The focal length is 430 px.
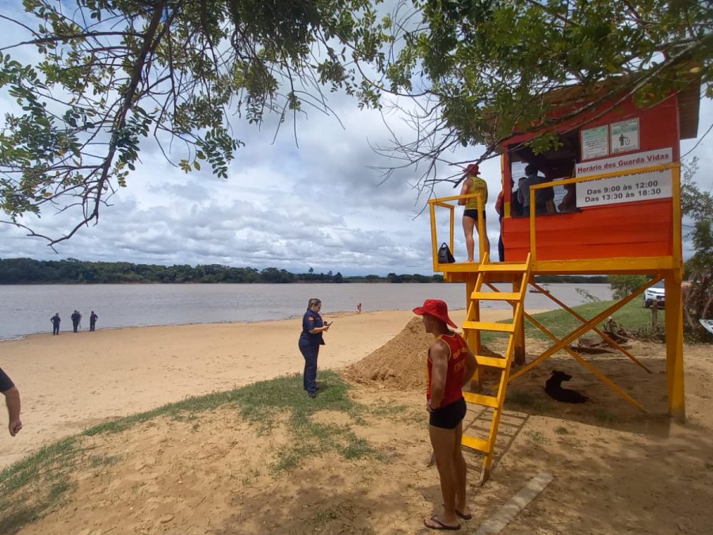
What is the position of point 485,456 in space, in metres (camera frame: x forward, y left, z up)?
(4.87, -1.40, -2.09)

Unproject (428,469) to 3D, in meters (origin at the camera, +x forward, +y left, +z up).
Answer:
(4.80, -0.78, -2.21)

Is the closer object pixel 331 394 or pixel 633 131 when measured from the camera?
pixel 633 131

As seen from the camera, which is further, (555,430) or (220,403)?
(220,403)

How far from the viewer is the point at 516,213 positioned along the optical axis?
6810mm

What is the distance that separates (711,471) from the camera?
4773mm

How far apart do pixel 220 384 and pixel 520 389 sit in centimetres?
815

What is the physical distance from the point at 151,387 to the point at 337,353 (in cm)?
681

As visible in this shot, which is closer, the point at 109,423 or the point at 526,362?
the point at 109,423

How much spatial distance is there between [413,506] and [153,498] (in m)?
2.66

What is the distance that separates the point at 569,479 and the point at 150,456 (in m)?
4.86

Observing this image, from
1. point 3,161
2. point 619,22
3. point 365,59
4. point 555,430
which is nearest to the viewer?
point 3,161

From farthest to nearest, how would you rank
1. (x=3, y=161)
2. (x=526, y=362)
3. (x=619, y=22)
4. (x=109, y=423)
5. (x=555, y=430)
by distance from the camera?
(x=526, y=362), (x=109, y=423), (x=555, y=430), (x=619, y=22), (x=3, y=161)

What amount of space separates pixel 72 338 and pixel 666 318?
3081cm

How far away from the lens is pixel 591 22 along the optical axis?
3167 millimetres

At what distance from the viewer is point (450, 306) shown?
57.7 meters

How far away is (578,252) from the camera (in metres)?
6.29

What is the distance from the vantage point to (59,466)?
17.6 feet

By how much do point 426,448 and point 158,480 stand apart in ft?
10.3

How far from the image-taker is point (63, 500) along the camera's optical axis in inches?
175

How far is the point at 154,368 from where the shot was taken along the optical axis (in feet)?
52.7

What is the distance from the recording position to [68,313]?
4511 centimetres

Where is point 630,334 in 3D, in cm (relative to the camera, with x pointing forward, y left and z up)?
(1326, -795, -195)
